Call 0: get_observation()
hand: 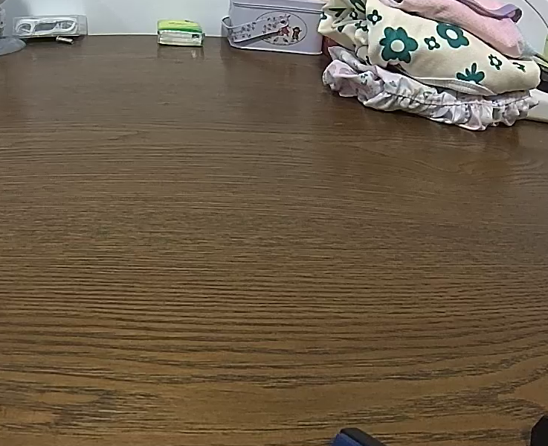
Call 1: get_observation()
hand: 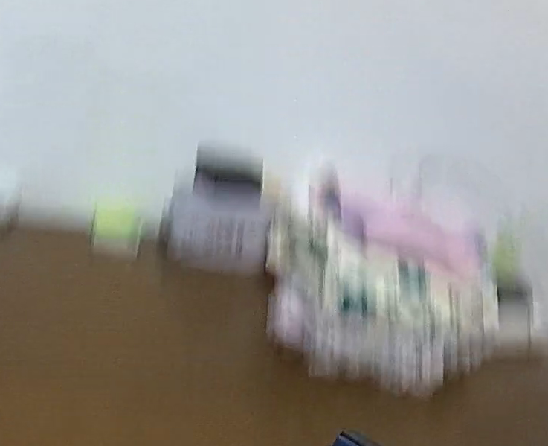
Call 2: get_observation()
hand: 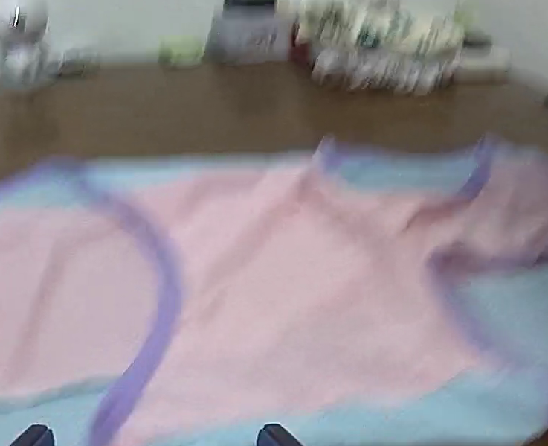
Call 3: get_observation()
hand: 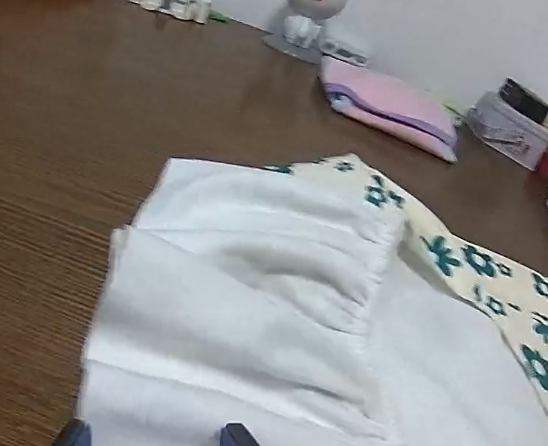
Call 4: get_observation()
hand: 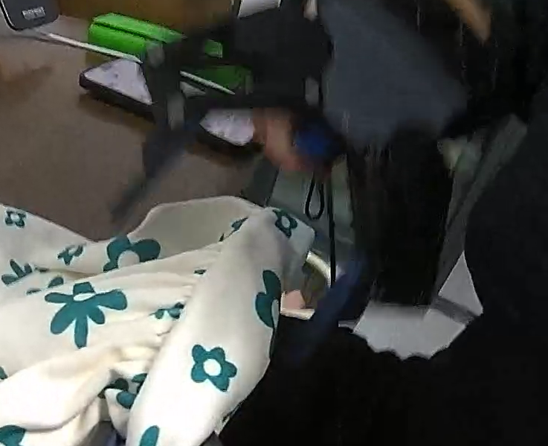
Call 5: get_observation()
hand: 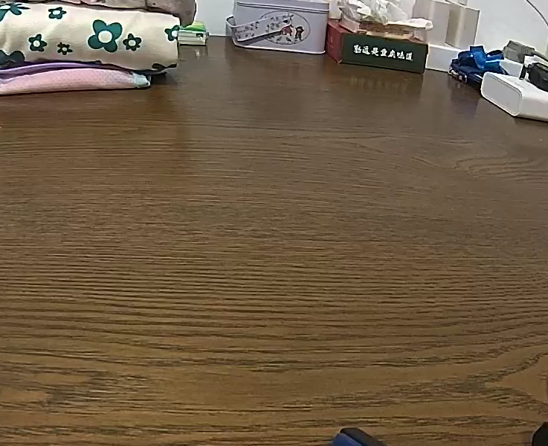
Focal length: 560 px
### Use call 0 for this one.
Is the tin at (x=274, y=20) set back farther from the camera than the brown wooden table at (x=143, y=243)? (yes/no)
Yes.

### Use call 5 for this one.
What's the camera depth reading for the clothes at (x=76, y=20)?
The clothes at (x=76, y=20) is at a depth of 16.2 inches.

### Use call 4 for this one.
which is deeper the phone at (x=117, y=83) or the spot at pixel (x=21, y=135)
Of the phone at (x=117, y=83) and the spot at pixel (x=21, y=135), the camera is farther from the phone at (x=117, y=83).

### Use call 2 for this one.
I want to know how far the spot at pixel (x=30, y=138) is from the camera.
The camera sees the spot at pixel (x=30, y=138) at a depth of 19.0 inches.

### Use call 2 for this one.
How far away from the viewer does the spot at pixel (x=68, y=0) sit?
The spot at pixel (x=68, y=0) is at a depth of 27.9 inches.

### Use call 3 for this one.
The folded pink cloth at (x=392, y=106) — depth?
The distance between the lens and the folded pink cloth at (x=392, y=106) is 22.5 inches.

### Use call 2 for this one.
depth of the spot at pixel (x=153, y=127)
The range from the camera to the spot at pixel (x=153, y=127) is 19.8 inches.

